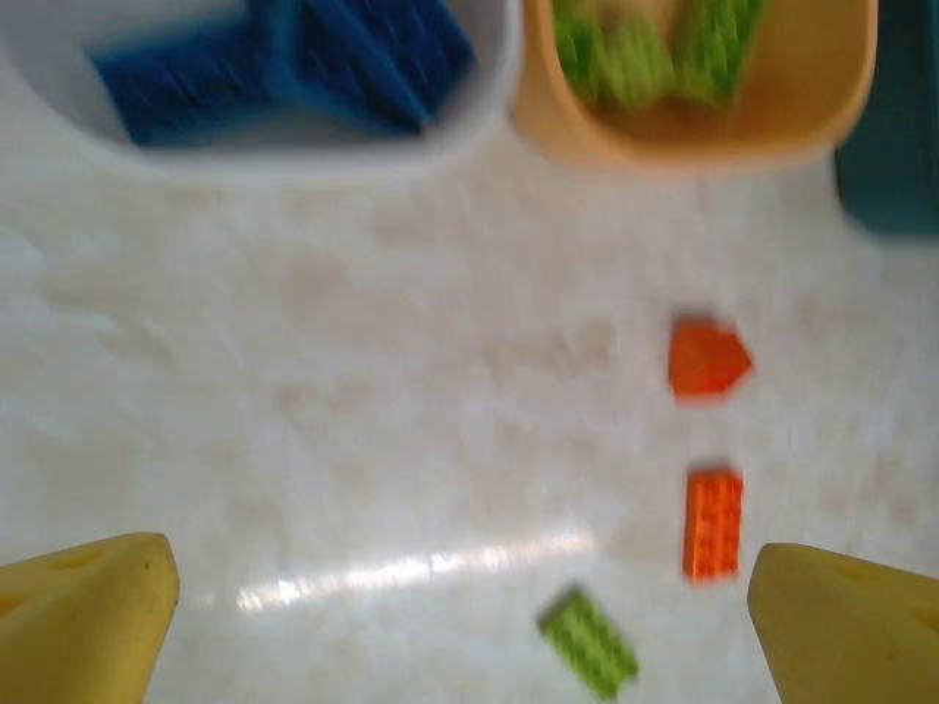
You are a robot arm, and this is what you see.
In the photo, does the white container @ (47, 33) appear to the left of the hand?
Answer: Yes.
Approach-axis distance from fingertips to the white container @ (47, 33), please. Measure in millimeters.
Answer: Around 149 mm to go.
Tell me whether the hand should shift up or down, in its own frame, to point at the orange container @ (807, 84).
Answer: The gripper should go up.
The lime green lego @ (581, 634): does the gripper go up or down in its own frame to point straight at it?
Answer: It's down.
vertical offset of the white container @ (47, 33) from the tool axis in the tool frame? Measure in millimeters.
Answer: It's 85 mm up.
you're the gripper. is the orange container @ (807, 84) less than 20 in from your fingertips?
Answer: Yes.
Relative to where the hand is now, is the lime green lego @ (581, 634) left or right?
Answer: Right for the lime green lego @ (581, 634).
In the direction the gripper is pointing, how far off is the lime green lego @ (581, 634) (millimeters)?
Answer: It's 143 mm.
